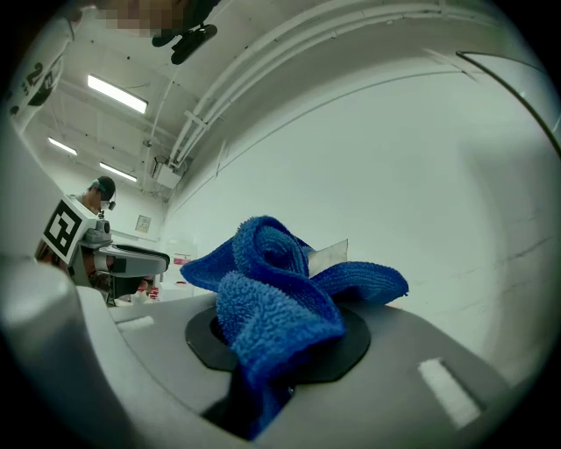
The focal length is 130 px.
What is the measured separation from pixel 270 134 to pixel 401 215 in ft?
3.649

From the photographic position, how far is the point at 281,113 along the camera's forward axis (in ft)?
3.442

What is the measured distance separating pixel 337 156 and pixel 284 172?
1.043 feet

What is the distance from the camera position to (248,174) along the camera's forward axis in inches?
39.81

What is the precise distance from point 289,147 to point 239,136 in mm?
1034

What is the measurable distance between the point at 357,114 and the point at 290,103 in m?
0.793

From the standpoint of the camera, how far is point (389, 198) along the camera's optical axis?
1.271 feet

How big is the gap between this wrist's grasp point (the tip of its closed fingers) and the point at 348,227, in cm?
42.9

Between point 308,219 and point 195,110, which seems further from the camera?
point 195,110

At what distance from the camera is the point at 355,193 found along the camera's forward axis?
47.2cm

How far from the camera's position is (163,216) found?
12.626 feet

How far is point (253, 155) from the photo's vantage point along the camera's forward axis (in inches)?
42.37

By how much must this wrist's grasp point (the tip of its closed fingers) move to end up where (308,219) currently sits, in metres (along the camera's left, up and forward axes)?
(-0.127, 0.051, 0.459)

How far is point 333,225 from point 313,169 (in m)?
0.316

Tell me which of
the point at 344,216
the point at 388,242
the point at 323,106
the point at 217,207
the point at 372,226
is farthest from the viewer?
the point at 217,207

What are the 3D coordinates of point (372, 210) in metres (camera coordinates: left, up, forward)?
(-0.325, 0.029, 0.414)

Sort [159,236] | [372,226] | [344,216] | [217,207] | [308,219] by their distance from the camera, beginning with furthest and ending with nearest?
[159,236]
[217,207]
[308,219]
[344,216]
[372,226]

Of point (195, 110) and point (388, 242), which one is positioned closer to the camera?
point (388, 242)

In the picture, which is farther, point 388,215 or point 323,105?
point 323,105

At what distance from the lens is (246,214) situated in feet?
2.791

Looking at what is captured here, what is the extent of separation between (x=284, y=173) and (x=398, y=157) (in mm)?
578

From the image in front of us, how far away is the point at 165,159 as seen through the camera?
2388mm

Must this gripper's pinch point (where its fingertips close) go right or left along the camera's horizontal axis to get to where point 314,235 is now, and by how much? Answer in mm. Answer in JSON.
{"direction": "right", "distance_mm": 141}

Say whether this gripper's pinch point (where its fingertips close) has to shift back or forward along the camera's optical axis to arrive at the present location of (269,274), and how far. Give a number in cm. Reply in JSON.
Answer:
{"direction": "back", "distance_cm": 4.4}

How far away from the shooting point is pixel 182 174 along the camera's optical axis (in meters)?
2.789

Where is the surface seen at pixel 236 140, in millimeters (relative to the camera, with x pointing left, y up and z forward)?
(567, 988, 1475)

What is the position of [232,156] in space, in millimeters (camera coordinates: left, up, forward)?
(544, 703, 1352)
